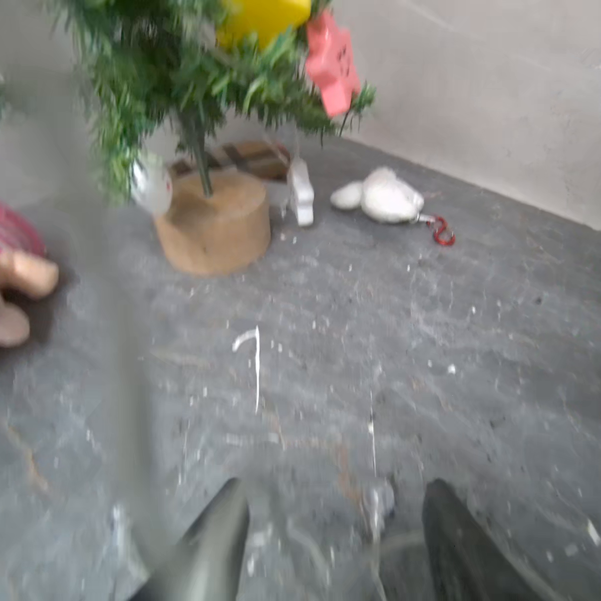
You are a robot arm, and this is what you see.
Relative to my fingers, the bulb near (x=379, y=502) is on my right.
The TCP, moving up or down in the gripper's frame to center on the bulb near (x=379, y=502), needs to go 8.8 cm down.
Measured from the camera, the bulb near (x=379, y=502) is 18.6 cm away.
